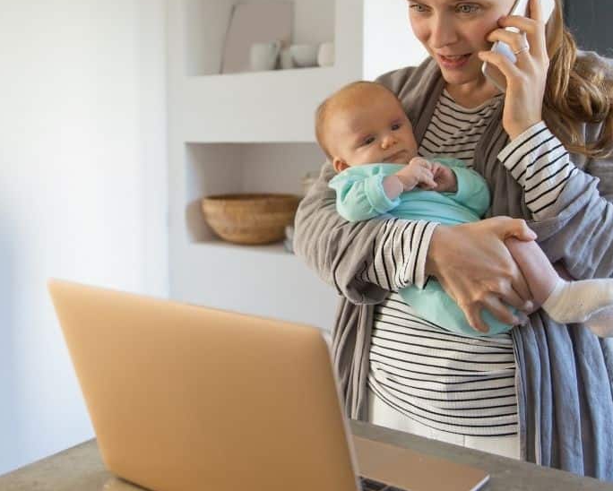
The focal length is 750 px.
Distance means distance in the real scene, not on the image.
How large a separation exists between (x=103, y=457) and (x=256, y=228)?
1.78 metres

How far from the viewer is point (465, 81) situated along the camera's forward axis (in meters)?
1.17

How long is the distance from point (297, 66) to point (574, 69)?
59.3 inches

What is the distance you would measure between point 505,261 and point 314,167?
175cm

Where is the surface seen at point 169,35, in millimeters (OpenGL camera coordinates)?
(-491, 755, -2661)

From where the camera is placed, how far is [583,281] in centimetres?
99

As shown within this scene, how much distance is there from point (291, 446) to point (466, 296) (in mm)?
473

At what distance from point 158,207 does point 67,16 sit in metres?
0.73

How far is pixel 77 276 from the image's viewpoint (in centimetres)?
240

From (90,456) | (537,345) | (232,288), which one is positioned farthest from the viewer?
(232,288)

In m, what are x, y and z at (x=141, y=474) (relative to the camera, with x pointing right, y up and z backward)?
(-0.17, -0.23, -0.78)

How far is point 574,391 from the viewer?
3.54 feet

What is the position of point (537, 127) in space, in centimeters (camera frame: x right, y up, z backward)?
(32, 16, -103)

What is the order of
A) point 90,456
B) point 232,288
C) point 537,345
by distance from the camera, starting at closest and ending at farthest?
point 90,456 < point 537,345 < point 232,288

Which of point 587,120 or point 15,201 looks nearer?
point 587,120

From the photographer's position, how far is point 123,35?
8.15ft

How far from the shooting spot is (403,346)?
1.15 metres

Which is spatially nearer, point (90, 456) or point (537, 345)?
point (90, 456)

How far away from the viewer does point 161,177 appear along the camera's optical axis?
8.88ft

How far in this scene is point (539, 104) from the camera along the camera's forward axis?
1.05 metres

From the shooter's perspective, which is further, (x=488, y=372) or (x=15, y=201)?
(x=15, y=201)

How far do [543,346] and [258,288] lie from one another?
5.11 feet

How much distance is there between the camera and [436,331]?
3.70 feet
